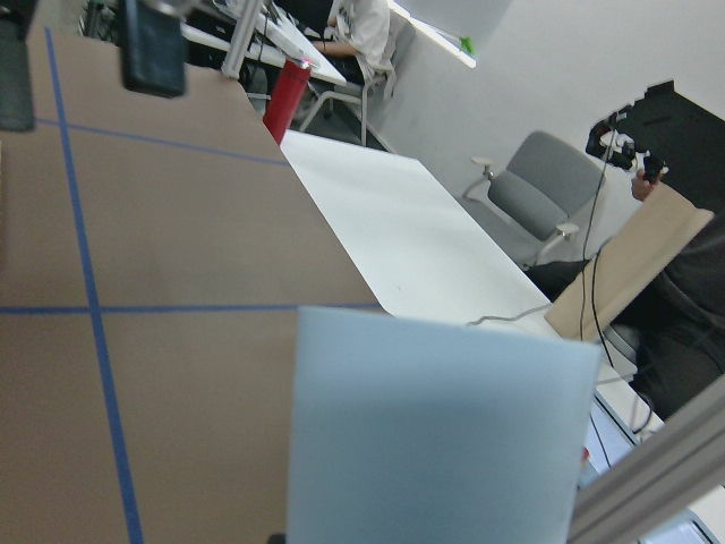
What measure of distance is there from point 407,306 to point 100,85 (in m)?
0.700

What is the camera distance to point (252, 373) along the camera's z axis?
23.10 inches

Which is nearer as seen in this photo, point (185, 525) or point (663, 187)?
point (185, 525)

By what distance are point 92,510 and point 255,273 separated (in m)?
0.372

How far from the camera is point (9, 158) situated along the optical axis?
684mm

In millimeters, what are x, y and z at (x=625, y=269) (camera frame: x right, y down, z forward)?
(559, -2, 1116)

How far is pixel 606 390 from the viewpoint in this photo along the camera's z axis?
43.23 inches

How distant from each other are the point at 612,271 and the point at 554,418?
1.139 m

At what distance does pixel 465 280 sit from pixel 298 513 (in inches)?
44.46

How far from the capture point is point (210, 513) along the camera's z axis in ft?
1.467

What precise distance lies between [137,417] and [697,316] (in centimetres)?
141.0

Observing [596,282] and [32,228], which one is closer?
[32,228]

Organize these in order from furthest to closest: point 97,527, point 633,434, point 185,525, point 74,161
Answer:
point 633,434, point 74,161, point 185,525, point 97,527

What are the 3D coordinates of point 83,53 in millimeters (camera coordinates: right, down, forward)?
(-545, -421, 1015)

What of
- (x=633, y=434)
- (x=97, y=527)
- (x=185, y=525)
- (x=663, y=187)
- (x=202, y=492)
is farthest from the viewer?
(x=663, y=187)

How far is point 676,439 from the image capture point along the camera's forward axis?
444 mm

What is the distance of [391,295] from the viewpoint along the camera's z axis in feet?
3.389

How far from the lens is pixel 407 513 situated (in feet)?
0.377

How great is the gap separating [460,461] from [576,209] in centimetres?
254.6

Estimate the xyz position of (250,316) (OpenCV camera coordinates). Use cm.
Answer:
(-14.2, 5.8, 65.7)

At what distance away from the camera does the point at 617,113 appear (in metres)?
1.148

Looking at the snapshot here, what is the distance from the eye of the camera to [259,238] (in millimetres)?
798

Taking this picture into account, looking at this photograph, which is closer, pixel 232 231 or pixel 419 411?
pixel 419 411
